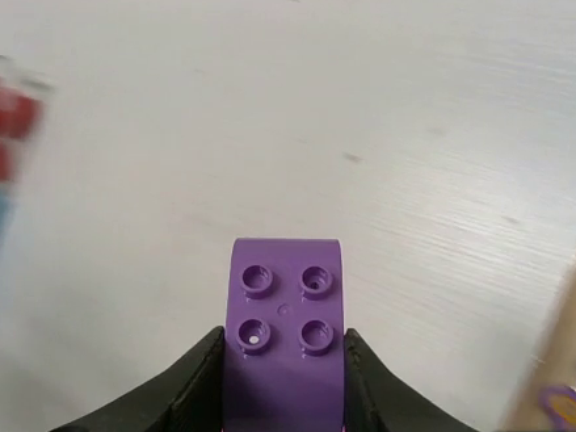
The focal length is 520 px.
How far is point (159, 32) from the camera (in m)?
0.577
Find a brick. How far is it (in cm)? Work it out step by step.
Pixel: (284, 335)
Opposite edges: (226, 341), (343, 342)
Apparent size = sqrt((343 - 226)^2 + (342 - 341)^2) = 117 px
Real size ≈ 3.0 cm
Distance = focal length * real size / apparent size = 520 * 3.0 / 117 = 13.3 cm
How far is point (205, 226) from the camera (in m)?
0.511
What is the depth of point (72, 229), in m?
0.598
